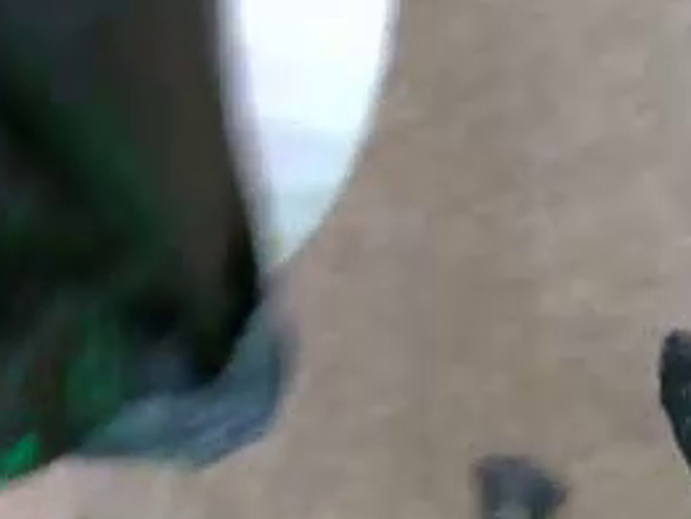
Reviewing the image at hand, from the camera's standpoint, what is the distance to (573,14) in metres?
0.564

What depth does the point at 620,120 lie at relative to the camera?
0.530 meters

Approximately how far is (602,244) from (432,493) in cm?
13.8

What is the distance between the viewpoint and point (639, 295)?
492 mm

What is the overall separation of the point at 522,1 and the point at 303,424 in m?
0.243

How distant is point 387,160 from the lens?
0.573 m

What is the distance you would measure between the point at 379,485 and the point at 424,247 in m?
0.114

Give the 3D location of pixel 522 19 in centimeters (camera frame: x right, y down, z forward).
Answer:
(10.6, -11.1, 57.4)

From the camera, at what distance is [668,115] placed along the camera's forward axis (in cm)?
52.1

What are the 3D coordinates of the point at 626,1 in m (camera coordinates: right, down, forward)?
(0.160, -0.113, 0.554)

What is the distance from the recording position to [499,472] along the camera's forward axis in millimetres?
482

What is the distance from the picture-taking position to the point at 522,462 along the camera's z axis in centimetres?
48.0

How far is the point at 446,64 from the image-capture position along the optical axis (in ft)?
1.912

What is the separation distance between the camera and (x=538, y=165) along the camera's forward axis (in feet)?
1.761

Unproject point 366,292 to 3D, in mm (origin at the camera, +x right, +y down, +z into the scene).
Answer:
(10, 16, 546)
